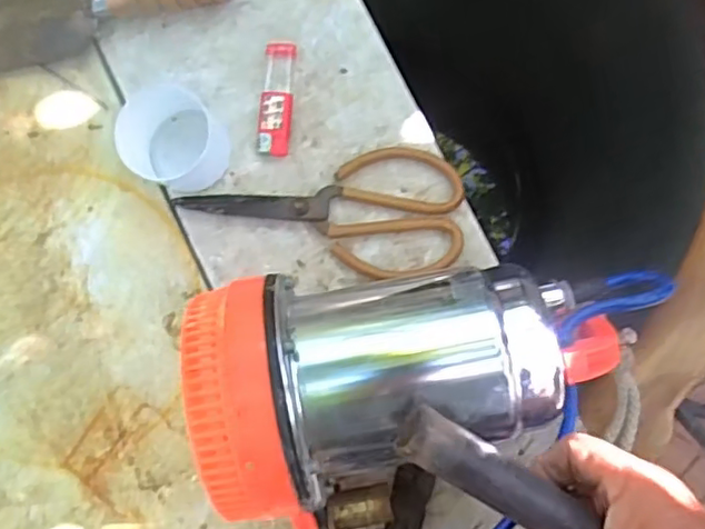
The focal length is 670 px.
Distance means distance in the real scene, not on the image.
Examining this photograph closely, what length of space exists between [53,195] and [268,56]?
198mm

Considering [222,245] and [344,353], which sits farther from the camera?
[222,245]

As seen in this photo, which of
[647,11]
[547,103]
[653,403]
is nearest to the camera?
[653,403]

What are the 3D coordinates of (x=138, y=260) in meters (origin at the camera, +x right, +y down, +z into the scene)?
(-0.161, -0.003, 0.503)

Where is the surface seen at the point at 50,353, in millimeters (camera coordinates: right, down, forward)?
(-228, 68, 505)

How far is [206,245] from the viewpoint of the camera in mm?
500

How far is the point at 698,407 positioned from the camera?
109.3 centimetres

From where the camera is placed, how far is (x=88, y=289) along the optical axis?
0.51 meters

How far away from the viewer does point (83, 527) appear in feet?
1.62

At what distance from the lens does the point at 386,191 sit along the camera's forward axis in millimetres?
486

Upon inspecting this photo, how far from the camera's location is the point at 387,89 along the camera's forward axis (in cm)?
48.9

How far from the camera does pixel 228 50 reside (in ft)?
1.67

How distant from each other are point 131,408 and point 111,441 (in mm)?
29

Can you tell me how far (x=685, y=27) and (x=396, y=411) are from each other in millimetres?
624

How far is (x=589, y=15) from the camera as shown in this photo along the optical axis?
2.885ft

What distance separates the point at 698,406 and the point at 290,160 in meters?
0.91

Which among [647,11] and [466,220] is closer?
[466,220]

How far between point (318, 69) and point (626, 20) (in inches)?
20.67

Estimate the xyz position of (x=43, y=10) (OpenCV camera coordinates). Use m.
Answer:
(-0.237, -0.195, 0.514)

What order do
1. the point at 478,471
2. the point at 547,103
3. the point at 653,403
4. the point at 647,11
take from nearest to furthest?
the point at 478,471
the point at 653,403
the point at 647,11
the point at 547,103

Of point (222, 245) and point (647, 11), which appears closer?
point (222, 245)

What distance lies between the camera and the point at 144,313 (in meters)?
0.50

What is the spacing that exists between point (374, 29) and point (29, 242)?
12.18 inches
